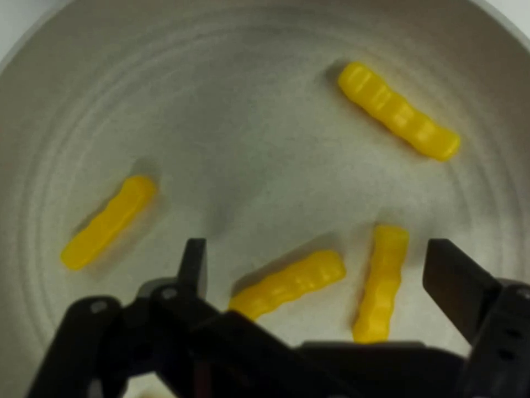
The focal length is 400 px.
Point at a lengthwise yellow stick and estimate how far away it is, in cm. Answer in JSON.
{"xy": [381, 282], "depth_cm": 17.1}
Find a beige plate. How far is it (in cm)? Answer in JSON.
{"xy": [239, 139], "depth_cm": 17.3}
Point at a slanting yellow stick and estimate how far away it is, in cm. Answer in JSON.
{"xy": [289, 282], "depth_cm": 17.4}
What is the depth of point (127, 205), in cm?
17.4
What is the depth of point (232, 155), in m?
0.17
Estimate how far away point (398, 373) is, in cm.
8.7
